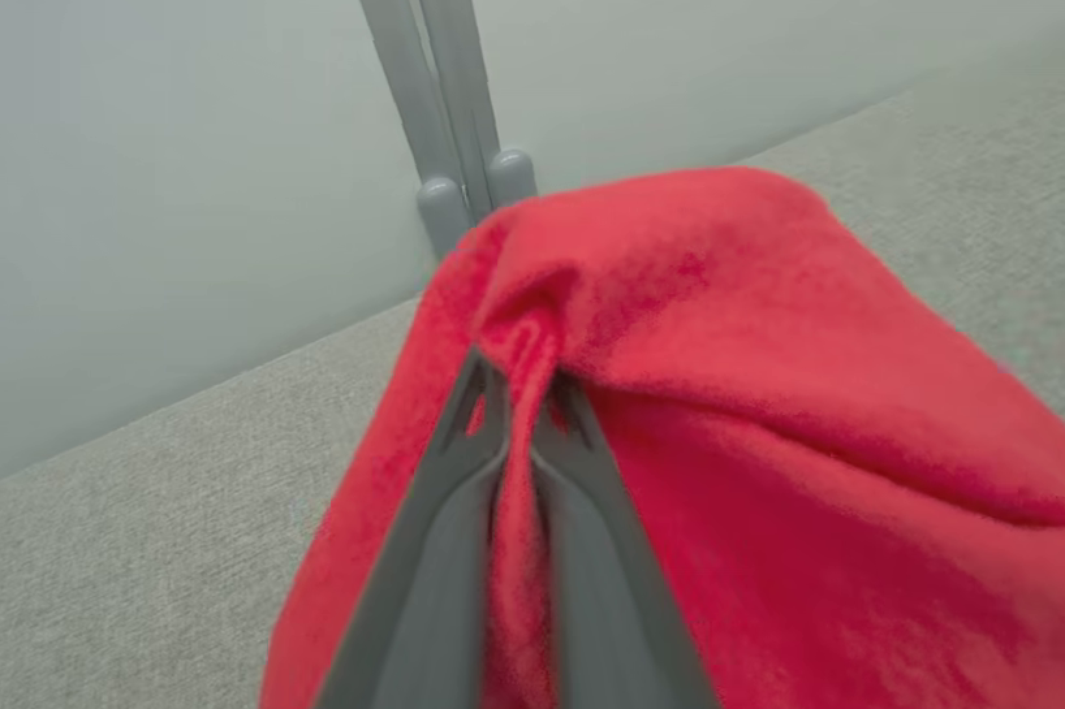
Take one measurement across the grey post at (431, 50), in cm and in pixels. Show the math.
Real span ≈ 7.5 cm
Edge pixels: (381, 66), (480, 36)
Span in the image = √((480 - 381)² + (66 - 36)²) = 103 px
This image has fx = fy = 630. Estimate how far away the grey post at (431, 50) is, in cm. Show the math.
Distance = focal length · real span / span in the image = 630 · 7.5 / 103 = 45.9 cm
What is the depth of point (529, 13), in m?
0.465
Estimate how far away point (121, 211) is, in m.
0.461
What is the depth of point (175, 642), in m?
0.186
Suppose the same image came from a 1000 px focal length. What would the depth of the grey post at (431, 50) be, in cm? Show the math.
Distance = focal length · real span / span in the image = 1000 · 7.5 / 103 = 72.8 cm
